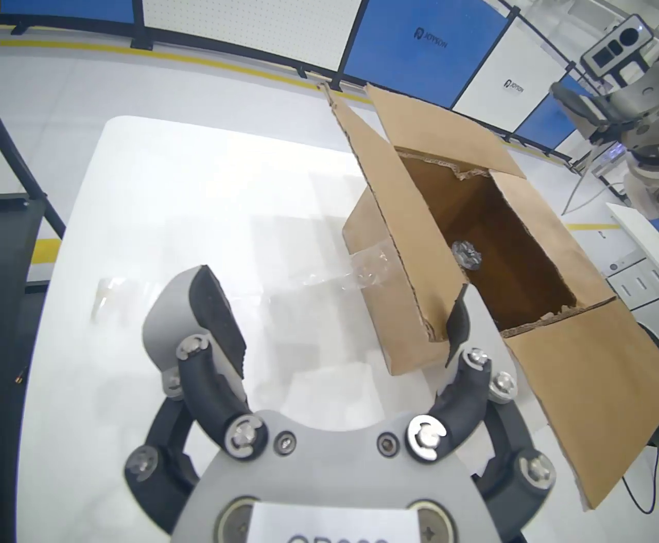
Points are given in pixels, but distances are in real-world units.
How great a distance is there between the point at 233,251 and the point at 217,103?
1.657 m

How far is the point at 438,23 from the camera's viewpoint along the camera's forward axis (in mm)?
1940

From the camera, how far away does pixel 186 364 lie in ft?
0.227

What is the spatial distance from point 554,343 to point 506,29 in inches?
130.42

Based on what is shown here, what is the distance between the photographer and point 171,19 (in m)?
1.474

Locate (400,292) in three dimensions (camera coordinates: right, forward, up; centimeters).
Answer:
(7.4, 28.1, -2.4)

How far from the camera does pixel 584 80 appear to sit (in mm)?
2694

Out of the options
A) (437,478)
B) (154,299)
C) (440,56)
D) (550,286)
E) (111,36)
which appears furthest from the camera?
(440,56)

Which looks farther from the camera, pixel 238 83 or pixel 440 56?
pixel 440 56

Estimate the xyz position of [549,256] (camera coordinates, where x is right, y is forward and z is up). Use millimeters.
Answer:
(271, 301, 18)

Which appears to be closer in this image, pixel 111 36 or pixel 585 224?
pixel 111 36

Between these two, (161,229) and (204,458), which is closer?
(204,458)

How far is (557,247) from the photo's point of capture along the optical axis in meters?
0.323

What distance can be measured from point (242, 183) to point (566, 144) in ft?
18.217

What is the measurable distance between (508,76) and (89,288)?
3814 mm

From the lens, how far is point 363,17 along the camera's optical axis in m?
1.788

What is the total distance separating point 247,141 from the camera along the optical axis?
444 millimetres

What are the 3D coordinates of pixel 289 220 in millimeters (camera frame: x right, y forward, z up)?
(-72, 386, 80)

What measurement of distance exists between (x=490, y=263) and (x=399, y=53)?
2542mm

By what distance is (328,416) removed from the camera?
263 millimetres

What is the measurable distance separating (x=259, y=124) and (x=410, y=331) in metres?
1.716

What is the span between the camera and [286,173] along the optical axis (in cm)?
43.9

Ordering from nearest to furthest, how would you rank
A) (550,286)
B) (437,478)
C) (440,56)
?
(437,478)
(550,286)
(440,56)
